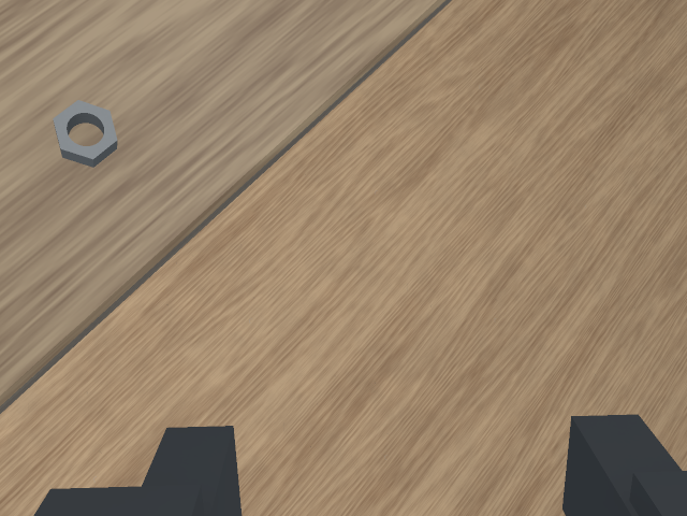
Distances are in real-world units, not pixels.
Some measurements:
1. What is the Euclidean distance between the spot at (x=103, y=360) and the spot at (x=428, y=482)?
Somewhere around 58 centimetres.
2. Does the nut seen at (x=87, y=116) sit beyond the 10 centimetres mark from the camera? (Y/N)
Y
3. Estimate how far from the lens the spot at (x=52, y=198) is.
I'd estimate 20 centimetres.
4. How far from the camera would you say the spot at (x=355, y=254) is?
That's 118 centimetres.
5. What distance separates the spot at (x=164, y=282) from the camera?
Around 106 centimetres.
